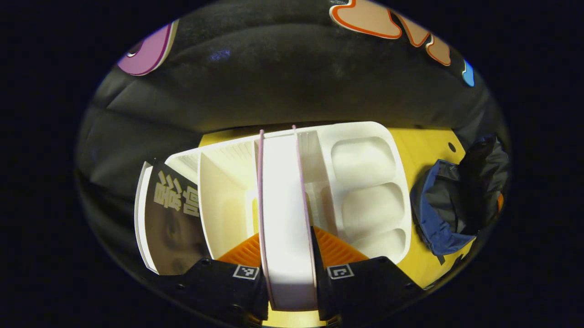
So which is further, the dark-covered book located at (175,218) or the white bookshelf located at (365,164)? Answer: My answer is the white bookshelf.
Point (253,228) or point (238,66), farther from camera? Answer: Point (253,228) lies farther out.
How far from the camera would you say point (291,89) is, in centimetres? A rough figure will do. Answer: Somewhere near 22 cm.
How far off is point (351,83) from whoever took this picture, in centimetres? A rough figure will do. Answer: Point (351,83) sits about 20 cm away.
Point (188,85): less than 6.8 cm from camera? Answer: no
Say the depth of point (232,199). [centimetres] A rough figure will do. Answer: 24 cm from the camera.
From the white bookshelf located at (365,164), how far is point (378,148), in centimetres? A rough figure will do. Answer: My estimate is 4 cm.
